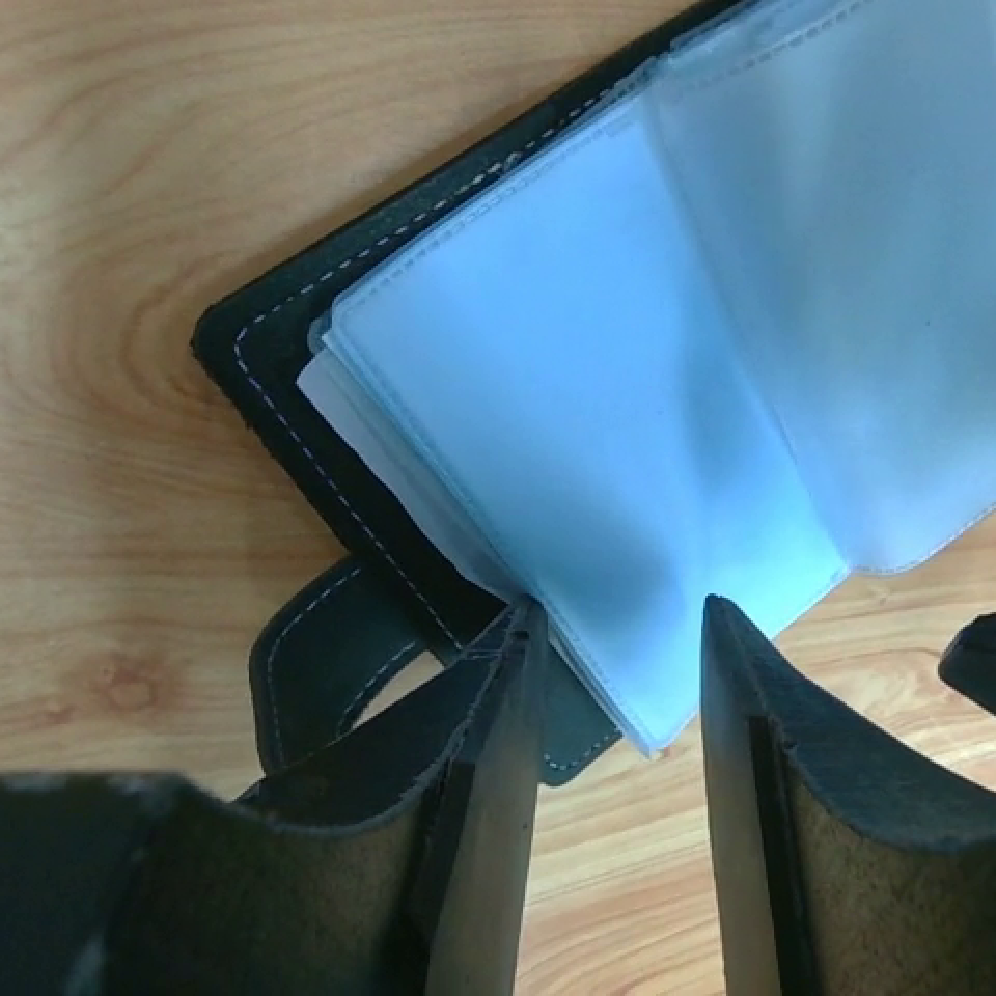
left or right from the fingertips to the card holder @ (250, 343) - left
